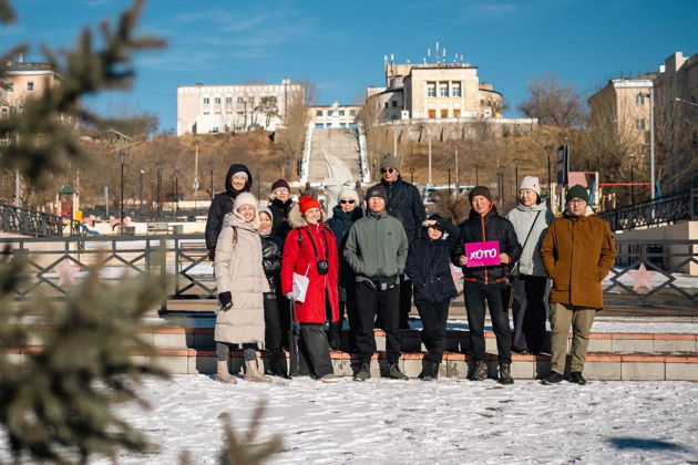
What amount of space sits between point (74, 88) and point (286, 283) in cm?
656

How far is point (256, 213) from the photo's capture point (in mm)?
8133

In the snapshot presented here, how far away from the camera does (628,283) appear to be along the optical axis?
14055 millimetres

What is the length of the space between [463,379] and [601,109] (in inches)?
1870

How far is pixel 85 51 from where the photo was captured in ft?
5.58

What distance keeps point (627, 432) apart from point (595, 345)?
3.19 meters

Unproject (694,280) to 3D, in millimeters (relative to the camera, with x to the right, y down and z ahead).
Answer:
(7236, 1011, 18094)

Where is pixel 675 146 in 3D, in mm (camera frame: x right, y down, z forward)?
(16850, -4434, 44562)

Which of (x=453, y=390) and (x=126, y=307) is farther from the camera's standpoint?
(x=453, y=390)

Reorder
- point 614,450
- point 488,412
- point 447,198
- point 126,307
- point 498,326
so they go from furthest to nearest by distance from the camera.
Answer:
point 447,198 > point 498,326 > point 488,412 > point 614,450 > point 126,307

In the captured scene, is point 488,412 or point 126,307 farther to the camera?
point 488,412

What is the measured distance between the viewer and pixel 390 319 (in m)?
8.31

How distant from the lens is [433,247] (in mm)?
8336

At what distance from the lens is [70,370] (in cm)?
163

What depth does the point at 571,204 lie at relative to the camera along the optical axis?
802cm

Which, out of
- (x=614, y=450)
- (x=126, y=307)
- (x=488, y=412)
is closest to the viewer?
(x=126, y=307)

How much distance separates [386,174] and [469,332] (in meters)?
1.86

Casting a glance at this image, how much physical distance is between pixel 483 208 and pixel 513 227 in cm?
41

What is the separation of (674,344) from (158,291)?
821cm

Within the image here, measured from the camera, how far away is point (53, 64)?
5.65ft

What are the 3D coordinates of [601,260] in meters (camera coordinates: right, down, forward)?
(2.33, 0.26, 7.98)

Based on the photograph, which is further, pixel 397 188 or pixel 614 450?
pixel 397 188

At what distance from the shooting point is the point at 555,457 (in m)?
5.30
